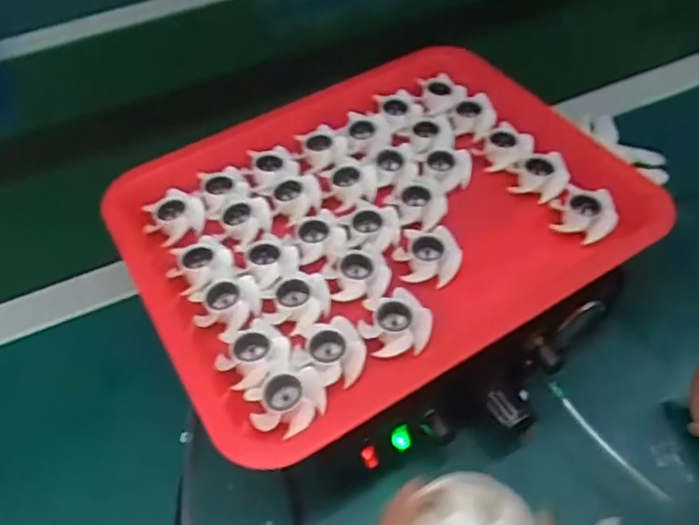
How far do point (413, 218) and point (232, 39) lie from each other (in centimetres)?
58.7

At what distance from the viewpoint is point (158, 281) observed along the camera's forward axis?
0.391m

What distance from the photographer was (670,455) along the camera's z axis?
0.393m

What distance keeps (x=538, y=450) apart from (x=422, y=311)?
12.1 cm

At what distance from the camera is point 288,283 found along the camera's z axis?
0.391m

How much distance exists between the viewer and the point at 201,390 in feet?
1.114

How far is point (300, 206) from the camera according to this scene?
43.5 cm

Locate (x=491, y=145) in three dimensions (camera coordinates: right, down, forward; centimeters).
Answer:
(10.9, -9.1, 46.4)

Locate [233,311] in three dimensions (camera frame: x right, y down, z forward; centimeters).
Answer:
(-7.4, 3.2, 38.5)

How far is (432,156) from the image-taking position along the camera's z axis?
1.490 feet

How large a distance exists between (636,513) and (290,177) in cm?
31.9

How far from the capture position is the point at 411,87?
510mm

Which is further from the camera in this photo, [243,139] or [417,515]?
[243,139]

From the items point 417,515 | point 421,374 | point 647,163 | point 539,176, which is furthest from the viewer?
point 647,163

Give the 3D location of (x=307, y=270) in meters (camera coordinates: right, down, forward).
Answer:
(-0.028, 0.005, 0.402)

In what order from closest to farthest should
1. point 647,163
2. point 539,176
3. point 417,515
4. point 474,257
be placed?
point 417,515 < point 474,257 < point 539,176 < point 647,163

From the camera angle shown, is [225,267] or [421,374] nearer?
[421,374]

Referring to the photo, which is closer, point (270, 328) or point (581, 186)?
point (270, 328)

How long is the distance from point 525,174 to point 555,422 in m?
0.178

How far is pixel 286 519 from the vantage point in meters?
0.375

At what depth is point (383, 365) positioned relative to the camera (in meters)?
0.365

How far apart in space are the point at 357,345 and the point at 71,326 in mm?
242

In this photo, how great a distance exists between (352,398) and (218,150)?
0.729 ft
